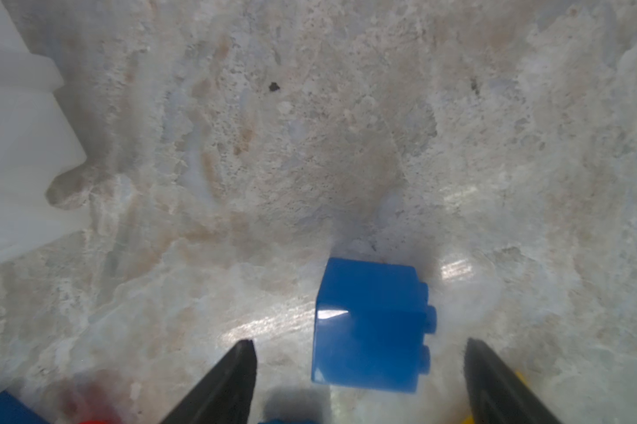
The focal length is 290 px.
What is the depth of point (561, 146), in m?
0.117
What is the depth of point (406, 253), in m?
0.129
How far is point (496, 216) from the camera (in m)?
0.124
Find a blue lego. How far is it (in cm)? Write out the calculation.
Location: (374, 313)
Endpoints: (315, 319), (433, 332)
Apparent size = sqrt((433 - 315)^2 + (332 - 319)^2) = 119 px
Actual size ≈ 4.2 cm
Depth = focal length * actual size / apparent size = 290 * 4.2 / 119 = 10.2 cm
